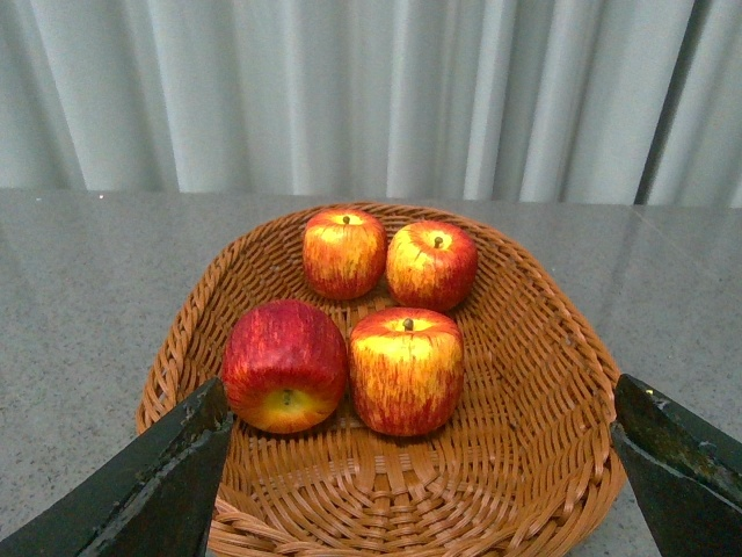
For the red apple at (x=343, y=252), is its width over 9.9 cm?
no

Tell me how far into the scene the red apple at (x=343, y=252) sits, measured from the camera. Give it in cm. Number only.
35.6

